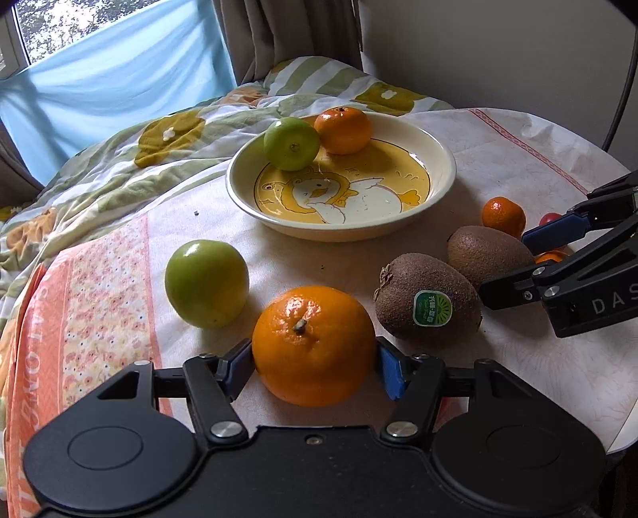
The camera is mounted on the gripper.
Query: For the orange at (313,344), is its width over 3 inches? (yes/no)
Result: no
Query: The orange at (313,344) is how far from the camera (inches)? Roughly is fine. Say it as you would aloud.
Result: five inches
